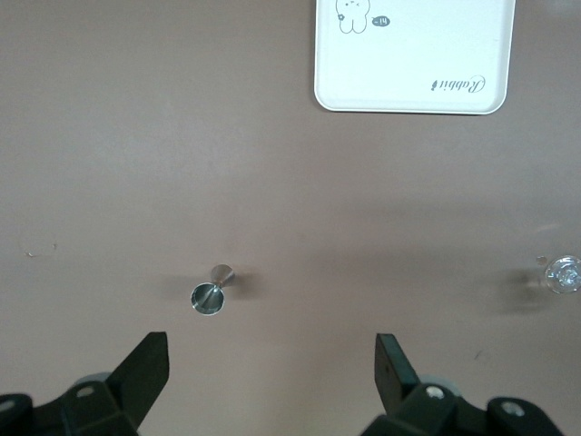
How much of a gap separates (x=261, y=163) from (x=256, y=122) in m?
0.07

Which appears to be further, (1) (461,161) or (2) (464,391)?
(2) (464,391)

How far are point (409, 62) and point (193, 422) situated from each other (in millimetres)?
733

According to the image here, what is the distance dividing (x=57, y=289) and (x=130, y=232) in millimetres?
169

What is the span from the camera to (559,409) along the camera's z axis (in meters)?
0.65

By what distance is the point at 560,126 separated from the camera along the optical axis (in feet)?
1.89

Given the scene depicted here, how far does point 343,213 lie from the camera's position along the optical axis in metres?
0.59

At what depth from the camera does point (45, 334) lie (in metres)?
0.62

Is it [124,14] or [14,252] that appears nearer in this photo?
[124,14]

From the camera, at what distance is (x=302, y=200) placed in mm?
590

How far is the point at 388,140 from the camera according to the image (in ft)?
1.89

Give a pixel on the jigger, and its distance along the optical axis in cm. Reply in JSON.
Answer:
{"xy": [211, 292], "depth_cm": 50.8}

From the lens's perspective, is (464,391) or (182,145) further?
(464,391)

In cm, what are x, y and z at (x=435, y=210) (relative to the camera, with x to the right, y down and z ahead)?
(24.0, -2.0, 59.3)

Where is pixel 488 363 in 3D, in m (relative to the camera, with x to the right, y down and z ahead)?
(0.355, 0.257, 0.633)

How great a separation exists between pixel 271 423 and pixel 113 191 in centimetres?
50.3

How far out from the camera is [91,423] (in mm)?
87

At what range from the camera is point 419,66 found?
56.0cm
